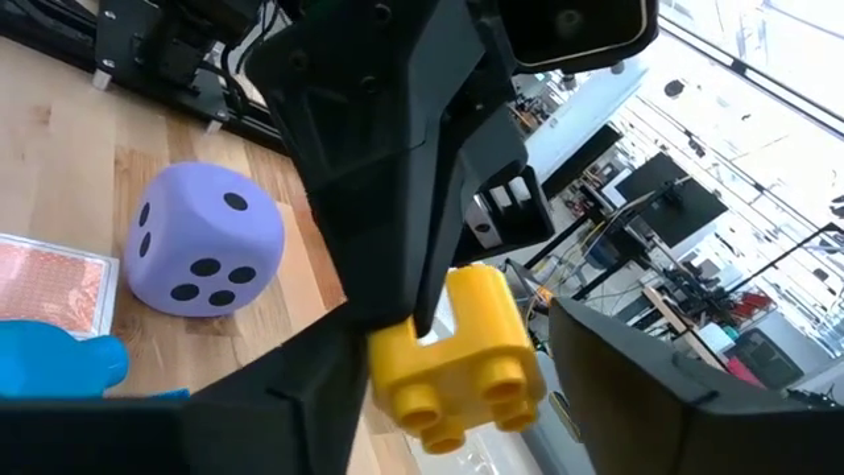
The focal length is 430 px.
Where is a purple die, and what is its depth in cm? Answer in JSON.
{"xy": [211, 257], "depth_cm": 26.7}
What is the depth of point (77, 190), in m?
0.308
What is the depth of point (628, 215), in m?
3.094
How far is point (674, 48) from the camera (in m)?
4.263
